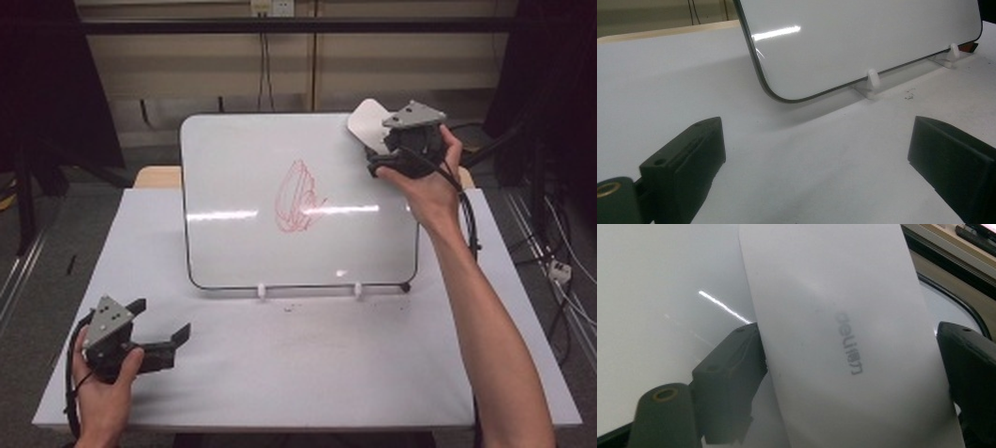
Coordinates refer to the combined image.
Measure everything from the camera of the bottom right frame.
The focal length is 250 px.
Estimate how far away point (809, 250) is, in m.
0.083
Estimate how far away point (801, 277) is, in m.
0.081
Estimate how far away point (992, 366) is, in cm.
6.7
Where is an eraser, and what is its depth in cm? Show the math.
Location: (832, 300)
Endpoints: (765, 350), (927, 311)
Apparent span = sqrt((927 - 765)^2 + (350 - 311)^2) = 167 px
True span: about 5.5 cm
Distance = focal length * true span / apparent span = 250 * 5.5 / 167 = 8.2 cm
